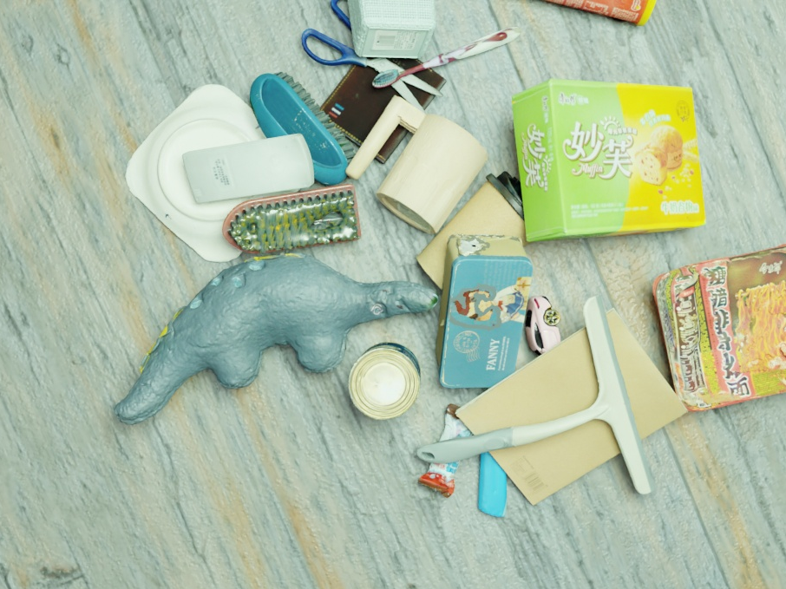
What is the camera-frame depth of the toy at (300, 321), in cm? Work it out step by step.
Edges: (136, 378), (437, 296)
True size across the view ≈ 33.6 cm
Size in pixels = sqrt((437 - 136)^2 + (378 - 296)^2) = 312 px
Focal length ≈ 800 px
Depth = focal length * true size / size in pixels = 800 * 33.6 / 312 = 86.2 cm
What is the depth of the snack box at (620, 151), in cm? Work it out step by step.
Edges: (516, 160), (700, 160)
True size across the view ≈ 19.8 cm
Size in pixels = 700 - 516 = 184 px
Depth = focal length * true size / size in pixels = 800 * 19.8 / 184 = 86.1 cm
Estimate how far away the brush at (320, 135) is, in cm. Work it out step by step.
Edges: (255, 78), (344, 180)
True size across the view ≈ 14.7 cm
Size in pixels = sqrt((344 - 255)^2 + (180 - 78)^2) = 135 px
Depth = focal length * true size / size in pixels = 800 * 14.7 / 135 = 87.1 cm
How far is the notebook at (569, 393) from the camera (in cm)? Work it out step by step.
Edges: (495, 459), (650, 357)
True size across the view ≈ 20.6 cm
Size in pixels = sqrt((650 - 495)^2 + (459 - 357)^2) = 186 px
Depth = focal length * true size / size in pixels = 800 * 20.6 / 186 = 88.6 cm
